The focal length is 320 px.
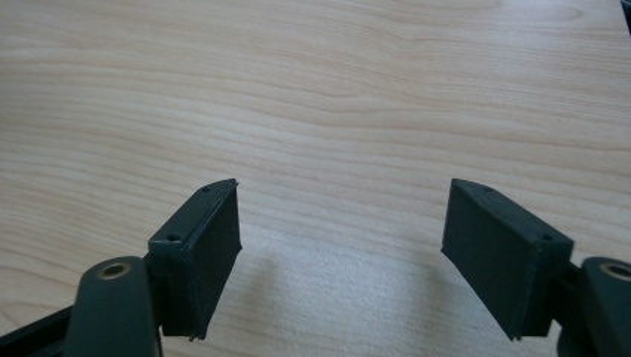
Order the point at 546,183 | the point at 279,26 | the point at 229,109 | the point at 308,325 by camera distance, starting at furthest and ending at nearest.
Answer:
the point at 279,26, the point at 229,109, the point at 546,183, the point at 308,325

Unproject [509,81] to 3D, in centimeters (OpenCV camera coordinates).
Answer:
(9.6, -4.8, 15.9)

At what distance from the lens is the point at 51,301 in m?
0.118

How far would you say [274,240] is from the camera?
0.409 ft

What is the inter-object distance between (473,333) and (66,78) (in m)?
0.230

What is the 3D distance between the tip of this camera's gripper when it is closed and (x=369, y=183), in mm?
27

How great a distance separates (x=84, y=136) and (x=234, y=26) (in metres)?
0.102

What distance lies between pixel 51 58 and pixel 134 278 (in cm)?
19.5

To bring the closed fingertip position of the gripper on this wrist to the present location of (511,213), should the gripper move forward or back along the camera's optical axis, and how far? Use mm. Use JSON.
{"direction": "back", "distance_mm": 37}

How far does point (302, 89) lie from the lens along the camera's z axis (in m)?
0.163

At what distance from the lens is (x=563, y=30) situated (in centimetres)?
17.5

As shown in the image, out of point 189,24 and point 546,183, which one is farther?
point 189,24

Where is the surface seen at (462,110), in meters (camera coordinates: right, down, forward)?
(0.069, -0.032, 0.151)

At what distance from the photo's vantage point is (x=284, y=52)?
178mm

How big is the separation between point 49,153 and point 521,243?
0.624 feet

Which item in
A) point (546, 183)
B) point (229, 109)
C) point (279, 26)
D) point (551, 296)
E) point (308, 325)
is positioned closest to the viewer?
point (551, 296)

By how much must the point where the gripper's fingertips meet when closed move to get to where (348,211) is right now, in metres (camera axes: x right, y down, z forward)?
(0.005, 0.007, 0.017)

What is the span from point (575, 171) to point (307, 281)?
0.118m

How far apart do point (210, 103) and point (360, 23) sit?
0.098 meters

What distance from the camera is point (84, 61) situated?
0.183 metres

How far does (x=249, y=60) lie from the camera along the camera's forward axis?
0.176 m

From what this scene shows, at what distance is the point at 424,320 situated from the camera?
10.8cm

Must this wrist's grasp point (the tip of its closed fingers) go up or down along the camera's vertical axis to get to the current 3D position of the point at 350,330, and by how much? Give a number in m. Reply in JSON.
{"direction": "down", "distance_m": 0.045}

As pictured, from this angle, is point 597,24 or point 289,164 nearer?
point 289,164

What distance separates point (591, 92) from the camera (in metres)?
0.152

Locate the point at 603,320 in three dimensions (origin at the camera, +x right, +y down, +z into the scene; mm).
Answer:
(46, 23, 51)

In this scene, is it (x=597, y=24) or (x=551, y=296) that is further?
(x=597, y=24)
